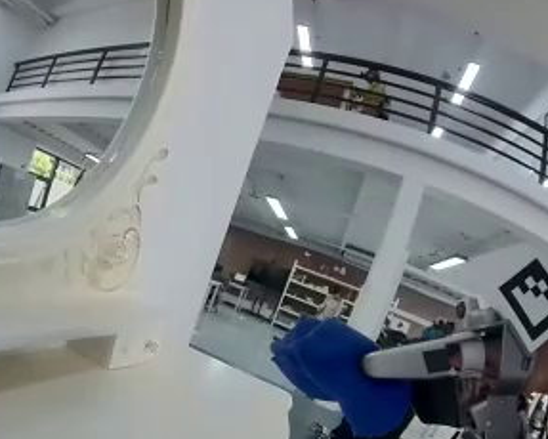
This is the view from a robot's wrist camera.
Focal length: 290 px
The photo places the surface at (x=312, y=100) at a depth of three hundred thirty-nine centimetres.
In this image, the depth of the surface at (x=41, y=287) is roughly thirty-four centimetres.
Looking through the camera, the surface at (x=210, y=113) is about seventy-three centimetres away.
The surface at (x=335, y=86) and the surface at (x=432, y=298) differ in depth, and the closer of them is the surface at (x=335, y=86).
